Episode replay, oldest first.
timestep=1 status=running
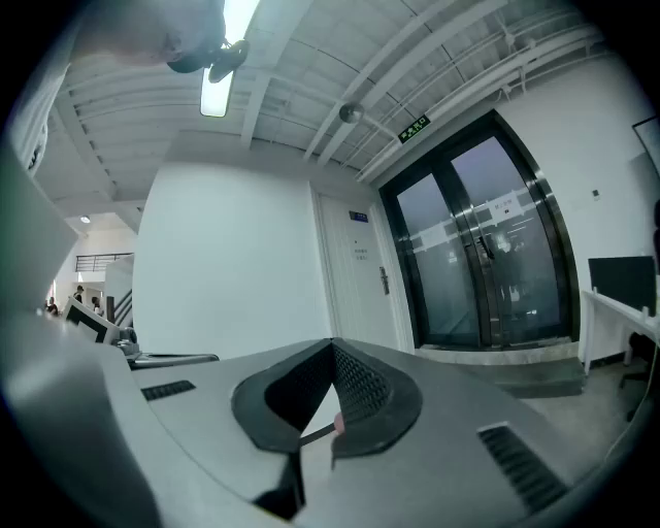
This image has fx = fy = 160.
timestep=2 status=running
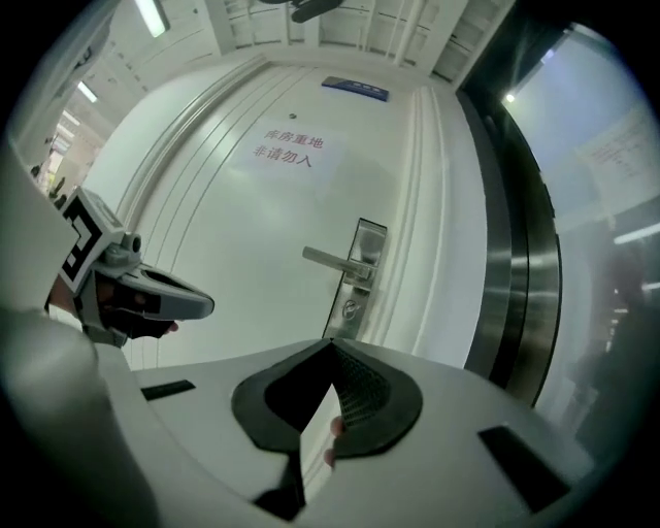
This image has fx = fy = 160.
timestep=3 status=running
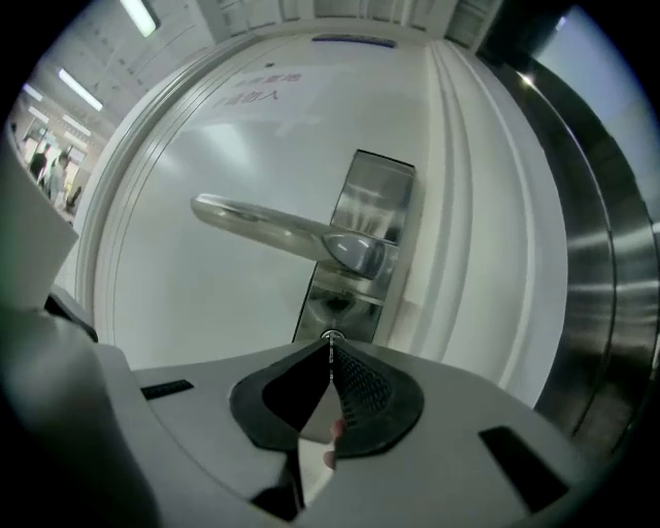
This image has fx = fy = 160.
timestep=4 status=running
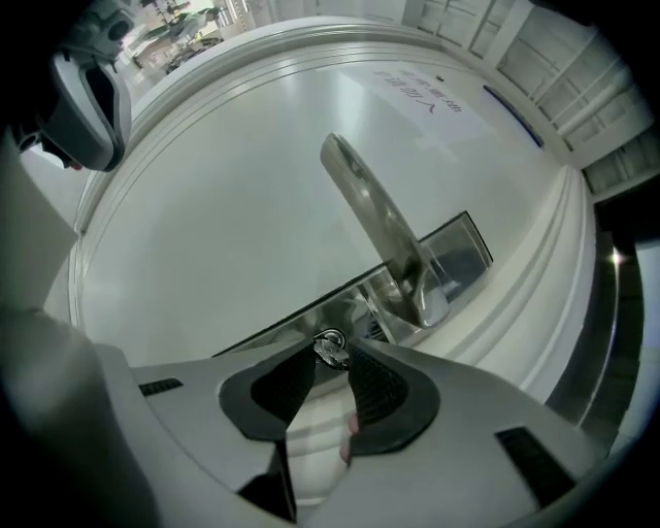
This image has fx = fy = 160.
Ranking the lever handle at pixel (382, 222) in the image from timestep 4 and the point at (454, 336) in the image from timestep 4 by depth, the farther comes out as the point at (454, 336) in the image from timestep 4.
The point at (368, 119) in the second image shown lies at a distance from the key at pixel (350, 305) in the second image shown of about 60 cm.
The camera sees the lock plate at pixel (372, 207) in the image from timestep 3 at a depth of 14 cm.
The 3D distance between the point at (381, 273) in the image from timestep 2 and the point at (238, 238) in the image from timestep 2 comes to 33 cm.
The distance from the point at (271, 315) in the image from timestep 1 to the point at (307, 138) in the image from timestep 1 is 178 cm.
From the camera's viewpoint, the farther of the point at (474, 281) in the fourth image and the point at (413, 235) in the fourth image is the point at (474, 281) in the fourth image.
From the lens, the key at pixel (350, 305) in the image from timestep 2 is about 31 cm away.
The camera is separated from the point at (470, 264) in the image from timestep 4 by 13 cm.
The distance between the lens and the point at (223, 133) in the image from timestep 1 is 109 cm.
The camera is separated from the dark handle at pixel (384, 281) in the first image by 177 cm.
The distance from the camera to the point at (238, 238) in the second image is 33 cm.
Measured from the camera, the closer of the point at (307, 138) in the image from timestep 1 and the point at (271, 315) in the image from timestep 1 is the point at (271, 315) in the image from timestep 1.
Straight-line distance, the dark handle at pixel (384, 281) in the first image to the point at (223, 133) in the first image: 236 cm.
